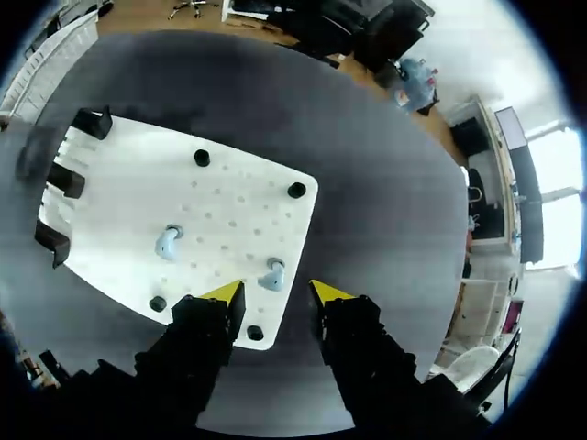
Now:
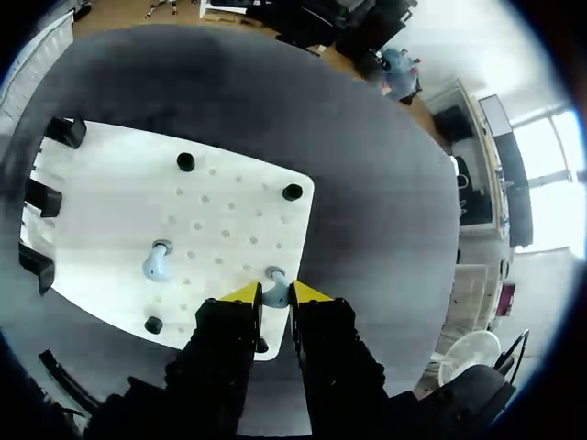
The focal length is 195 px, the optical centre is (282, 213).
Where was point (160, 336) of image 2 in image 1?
[162, 315]
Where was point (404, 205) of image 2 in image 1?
[410, 211]
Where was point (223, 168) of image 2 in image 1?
[235, 165]
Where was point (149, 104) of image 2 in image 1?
[171, 105]
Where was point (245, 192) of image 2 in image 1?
[253, 187]
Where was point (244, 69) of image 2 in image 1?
[259, 76]
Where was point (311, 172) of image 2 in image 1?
[316, 173]
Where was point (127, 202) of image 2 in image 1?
[145, 189]
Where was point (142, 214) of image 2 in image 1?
[159, 201]
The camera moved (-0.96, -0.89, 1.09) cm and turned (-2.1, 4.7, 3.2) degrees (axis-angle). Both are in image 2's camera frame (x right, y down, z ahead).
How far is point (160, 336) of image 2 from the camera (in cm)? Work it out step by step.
Match in image 1: (162, 315)
Lens distortion: too large to triangulate
Depth by eye ~ 10.4 cm
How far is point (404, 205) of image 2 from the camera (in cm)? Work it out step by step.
Match in image 1: (410, 211)
Lens distortion: too large to triangulate
Depth by eye ~ 20.8 cm
